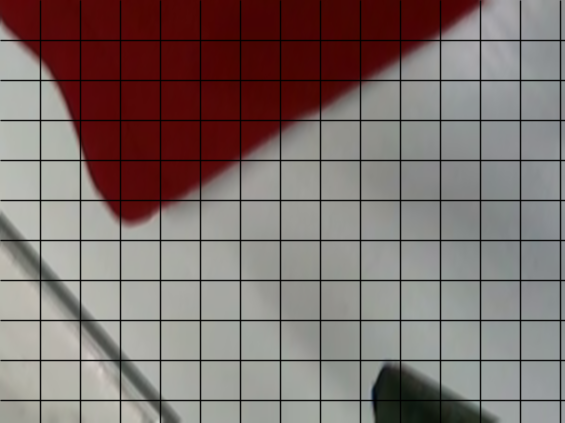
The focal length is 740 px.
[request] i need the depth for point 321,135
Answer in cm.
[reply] 20.7 centimetres
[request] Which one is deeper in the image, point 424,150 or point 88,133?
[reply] point 88,133
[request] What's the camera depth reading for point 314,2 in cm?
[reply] 18.1 centimetres
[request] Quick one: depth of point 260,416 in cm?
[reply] 28.0 centimetres
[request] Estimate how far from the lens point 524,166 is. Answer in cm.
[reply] 18.6 centimetres
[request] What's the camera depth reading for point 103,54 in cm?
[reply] 21.7 centimetres
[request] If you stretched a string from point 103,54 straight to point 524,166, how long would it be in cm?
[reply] 11.9 centimetres
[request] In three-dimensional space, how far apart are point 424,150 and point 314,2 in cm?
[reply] 4.6 centimetres
